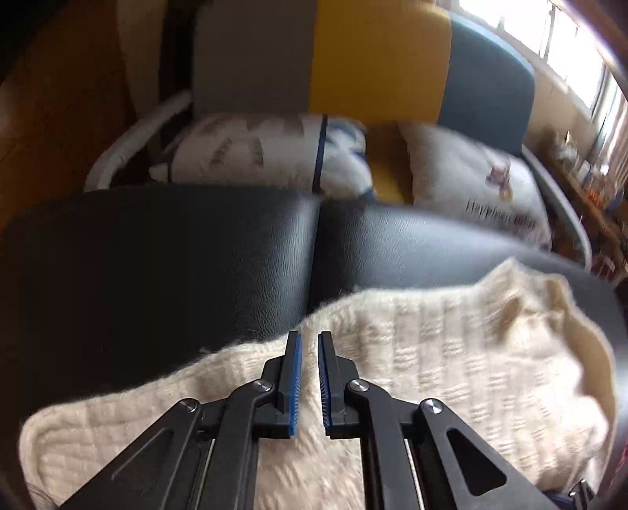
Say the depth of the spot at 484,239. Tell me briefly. The depth of the spot at 484,239 is 0.240 meters.
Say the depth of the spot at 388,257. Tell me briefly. The depth of the spot at 388,257 is 0.212 meters.
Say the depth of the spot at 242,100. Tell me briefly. The depth of the spot at 242,100 is 0.564 meters.
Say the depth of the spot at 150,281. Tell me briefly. The depth of the spot at 150,281 is 0.191 meters.
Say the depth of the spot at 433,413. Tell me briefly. The depth of the spot at 433,413 is 0.061 meters.
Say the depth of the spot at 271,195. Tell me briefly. The depth of the spot at 271,195 is 0.249 meters.
